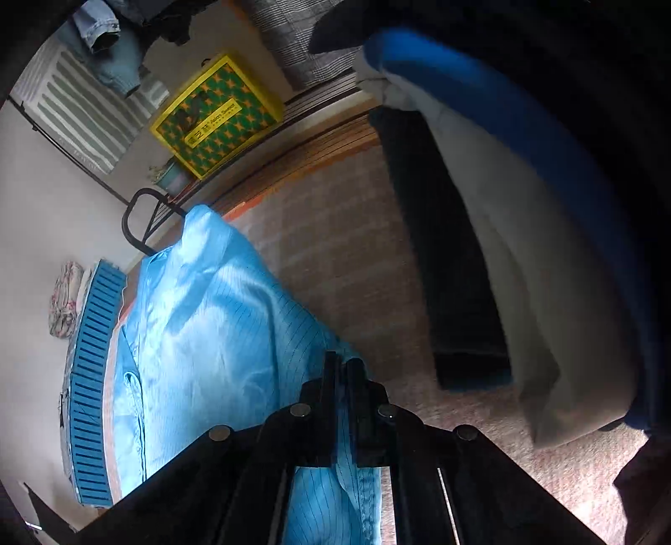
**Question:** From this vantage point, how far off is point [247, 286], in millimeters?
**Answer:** approx. 199 mm

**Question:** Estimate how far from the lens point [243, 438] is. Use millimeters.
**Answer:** approx. 69 mm

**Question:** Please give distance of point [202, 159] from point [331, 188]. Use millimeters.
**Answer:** approx. 673 mm

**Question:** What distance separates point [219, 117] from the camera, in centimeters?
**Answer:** approx. 55.3 cm

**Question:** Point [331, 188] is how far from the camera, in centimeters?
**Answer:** approx. 24.0 cm

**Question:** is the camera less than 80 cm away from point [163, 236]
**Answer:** no

